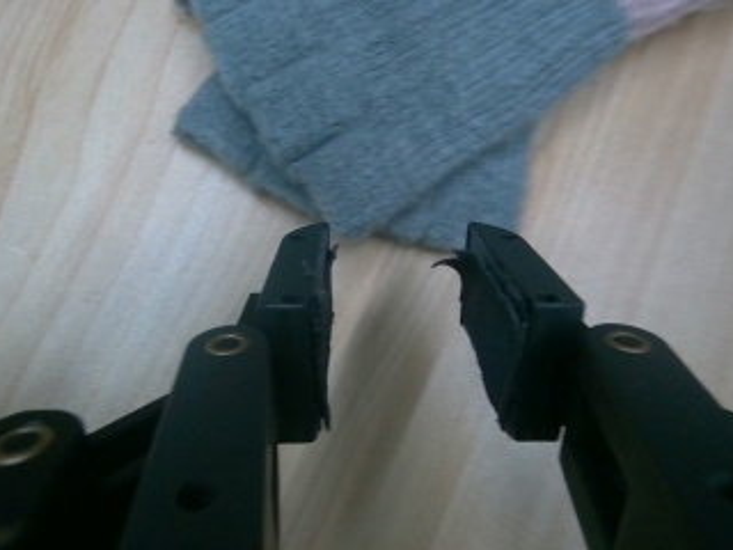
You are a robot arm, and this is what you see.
<question>Judging by depth only, is the surface at <564, 360> nearer to the viewer than the surface at <631, 228>? (yes/no)</question>
<answer>Yes.</answer>
<question>Under 52 millimeters from the camera, the surface at <477, 482>? (yes/no)</question>
<answer>No.</answer>
<question>How far back from the lens is the surface at <1, 221> in mm? Leave out the unit.</question>
<answer>128</answer>
<question>What's the z-distance of the surface at <33, 145> from the camera in mm? Leave out the unit.</question>
<answer>134</answer>
